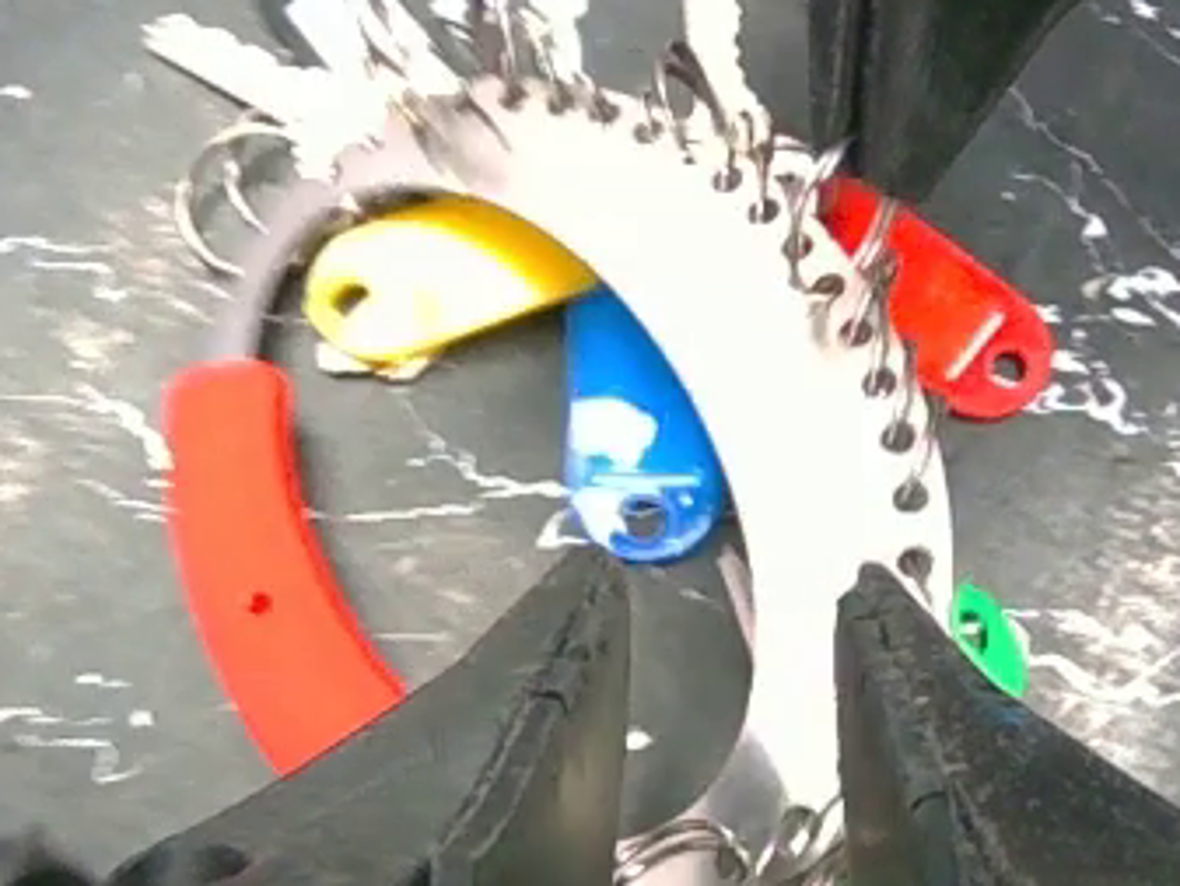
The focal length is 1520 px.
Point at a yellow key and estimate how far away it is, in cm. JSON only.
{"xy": [442, 267], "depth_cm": 22.1}
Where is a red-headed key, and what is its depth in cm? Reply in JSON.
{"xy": [968, 320], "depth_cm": 22.4}
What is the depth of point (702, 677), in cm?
21.3
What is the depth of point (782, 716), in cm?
19.2
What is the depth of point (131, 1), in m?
0.24
